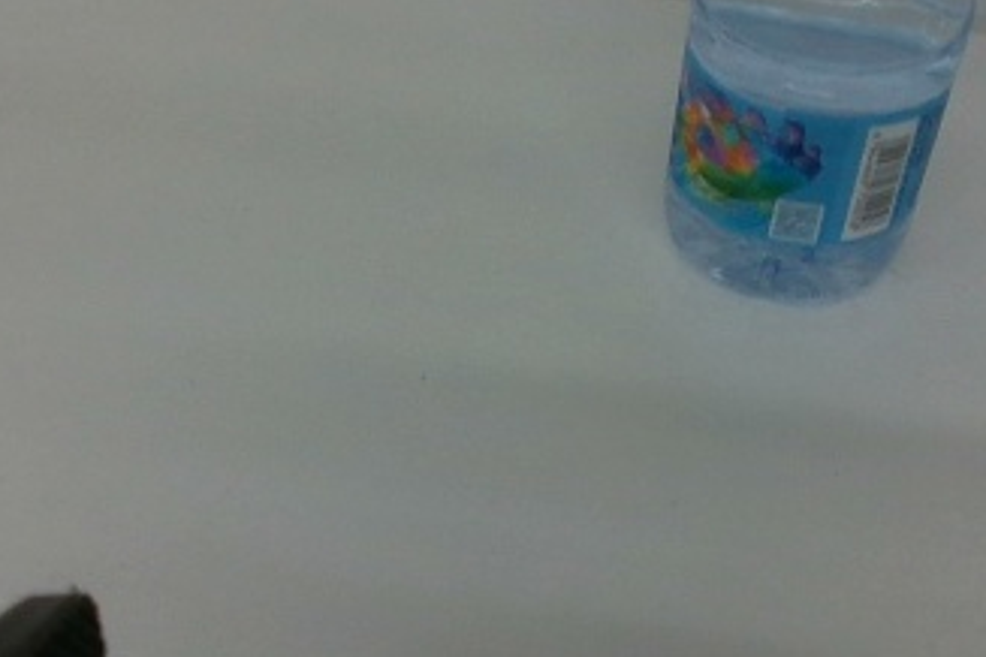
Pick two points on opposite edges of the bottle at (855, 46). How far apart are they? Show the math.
True size ~ 6.8 cm
Opposite edges: (688, 14), (957, 66)
Apparent size = sqrt((957 - 688)**2 + (66 - 14)**2) = 274 px
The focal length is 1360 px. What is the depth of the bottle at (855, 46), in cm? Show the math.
Depth = focal length * true size / apparent size = 1360 * 6.8 / 274 = 33.8 cm
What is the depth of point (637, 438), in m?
0.337
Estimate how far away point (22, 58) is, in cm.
45.4
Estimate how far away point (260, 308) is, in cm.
36.5
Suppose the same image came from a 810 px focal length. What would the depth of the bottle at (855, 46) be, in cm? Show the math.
Depth = focal length * true size / apparent size = 810 * 6.8 / 274 = 20.1 cm
